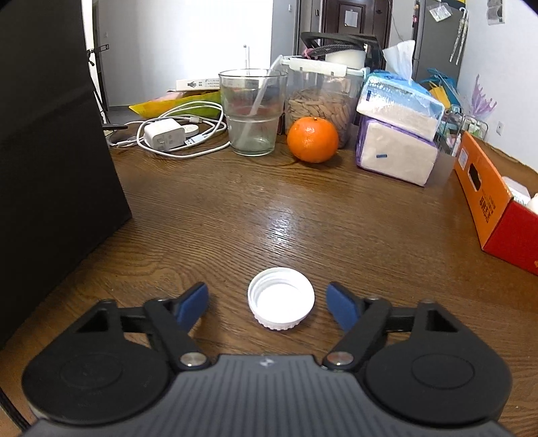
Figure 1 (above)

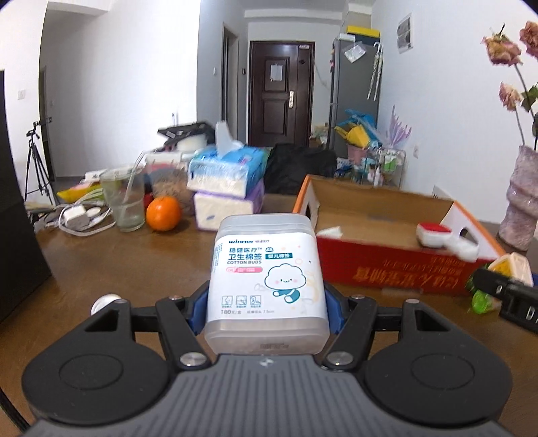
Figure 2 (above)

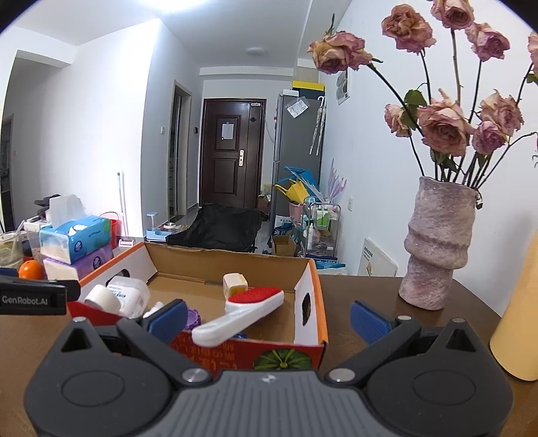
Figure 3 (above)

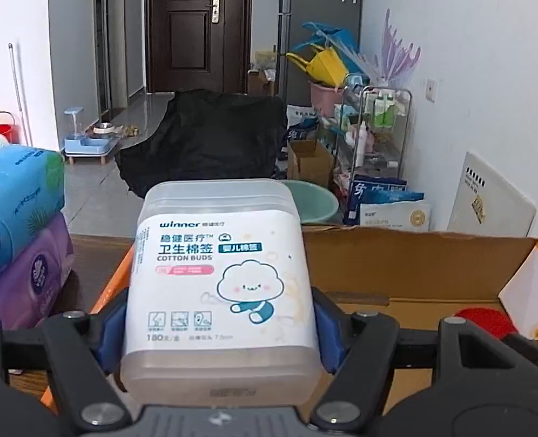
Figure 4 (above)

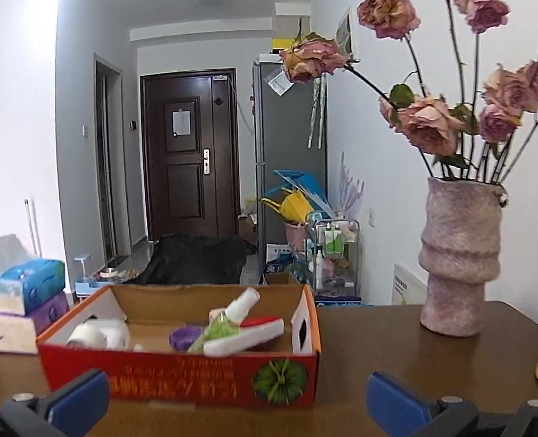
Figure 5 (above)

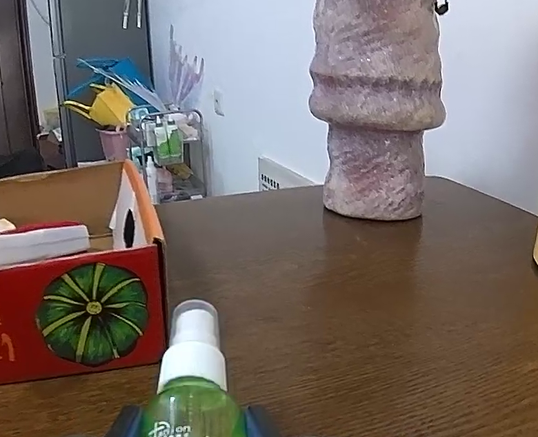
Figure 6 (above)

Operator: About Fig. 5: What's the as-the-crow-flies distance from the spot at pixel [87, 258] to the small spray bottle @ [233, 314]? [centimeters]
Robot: My estimate is 280.7 cm.
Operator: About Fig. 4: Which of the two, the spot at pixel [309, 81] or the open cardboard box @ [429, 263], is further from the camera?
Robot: That's the spot at pixel [309, 81].
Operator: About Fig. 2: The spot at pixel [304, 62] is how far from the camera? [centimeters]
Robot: I'd say 372.7 cm.
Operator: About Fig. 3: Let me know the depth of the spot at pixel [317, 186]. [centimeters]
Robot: Roughly 276.5 cm from the viewpoint.
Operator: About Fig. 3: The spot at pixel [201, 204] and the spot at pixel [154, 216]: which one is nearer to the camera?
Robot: The spot at pixel [154, 216] is the nearer one.
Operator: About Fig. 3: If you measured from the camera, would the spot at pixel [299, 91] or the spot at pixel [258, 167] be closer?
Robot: The spot at pixel [299, 91] is closer to the camera.
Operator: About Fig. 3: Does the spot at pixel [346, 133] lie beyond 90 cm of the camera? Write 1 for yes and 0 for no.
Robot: 1
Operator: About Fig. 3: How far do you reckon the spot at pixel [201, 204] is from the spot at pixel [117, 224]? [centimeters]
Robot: I get 223.9 cm.
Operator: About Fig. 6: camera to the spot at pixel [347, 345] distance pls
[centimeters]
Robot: Its depth is about 28.9 cm.
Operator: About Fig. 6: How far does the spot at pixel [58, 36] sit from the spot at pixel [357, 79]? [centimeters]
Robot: About 261.3 cm, straight-line.
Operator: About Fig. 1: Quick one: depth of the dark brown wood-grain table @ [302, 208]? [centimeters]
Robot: I'd say 23.7 cm.
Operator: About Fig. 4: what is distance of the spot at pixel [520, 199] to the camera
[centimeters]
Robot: Close to 95.8 cm.
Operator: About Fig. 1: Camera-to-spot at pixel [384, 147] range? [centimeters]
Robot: It's about 27.0 cm away.
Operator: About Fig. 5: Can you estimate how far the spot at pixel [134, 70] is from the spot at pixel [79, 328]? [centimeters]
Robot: Approximately 471.2 cm.
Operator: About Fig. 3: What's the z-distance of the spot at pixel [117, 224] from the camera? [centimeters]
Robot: Roughly 248.3 cm.
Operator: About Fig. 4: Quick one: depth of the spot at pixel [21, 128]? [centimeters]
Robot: Estimated at 222.4 cm.
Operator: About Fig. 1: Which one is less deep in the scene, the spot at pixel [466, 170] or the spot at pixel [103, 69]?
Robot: That's the spot at pixel [466, 170].
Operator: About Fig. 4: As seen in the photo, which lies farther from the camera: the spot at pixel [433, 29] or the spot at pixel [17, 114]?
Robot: That's the spot at pixel [17, 114].
